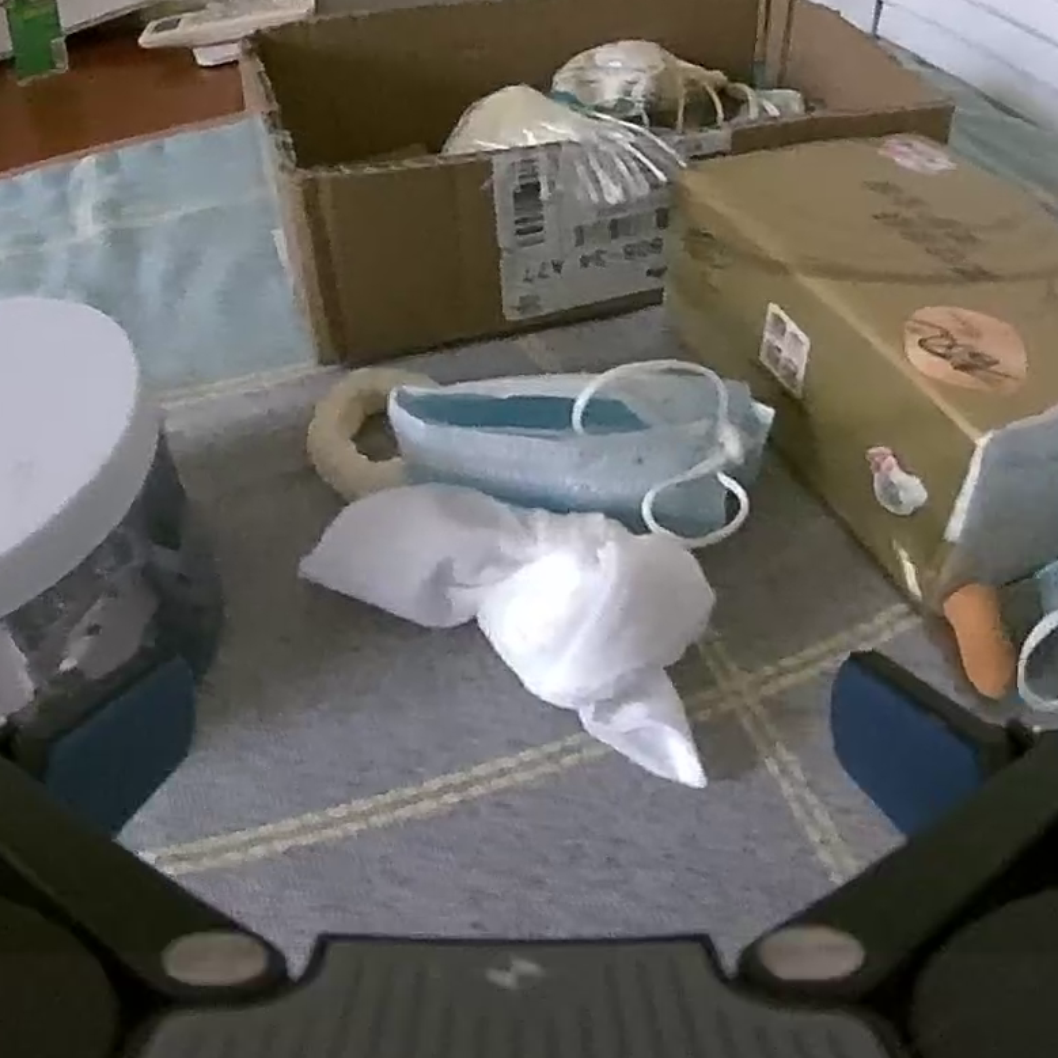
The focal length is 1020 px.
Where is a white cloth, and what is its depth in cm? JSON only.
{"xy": [567, 583], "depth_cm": 19.8}
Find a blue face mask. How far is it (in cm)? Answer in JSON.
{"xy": [567, 447], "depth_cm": 21.8}
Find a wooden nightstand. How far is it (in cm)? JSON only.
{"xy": [10, 107], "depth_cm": 66.5}
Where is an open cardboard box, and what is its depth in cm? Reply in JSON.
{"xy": [401, 261], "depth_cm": 28.7}
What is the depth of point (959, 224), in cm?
25.0
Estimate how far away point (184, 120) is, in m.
0.618
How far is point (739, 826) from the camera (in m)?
0.190
